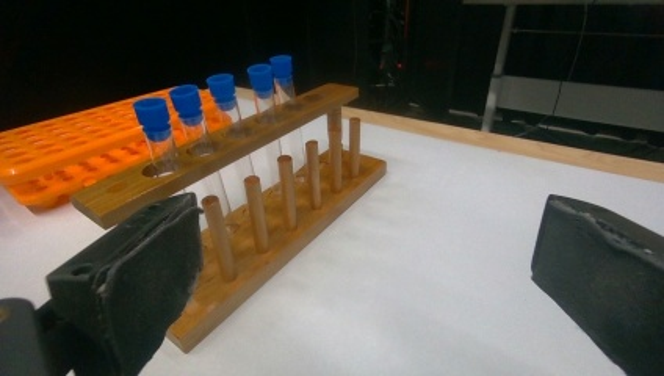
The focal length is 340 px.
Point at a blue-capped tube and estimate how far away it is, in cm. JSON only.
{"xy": [151, 108], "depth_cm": 17.2}
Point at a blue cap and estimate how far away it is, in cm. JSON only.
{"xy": [282, 61], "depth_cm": 25.4}
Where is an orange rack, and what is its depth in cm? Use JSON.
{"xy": [63, 152], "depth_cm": 31.5}
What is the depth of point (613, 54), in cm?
151.7
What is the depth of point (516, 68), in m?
1.621
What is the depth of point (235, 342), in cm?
19.4
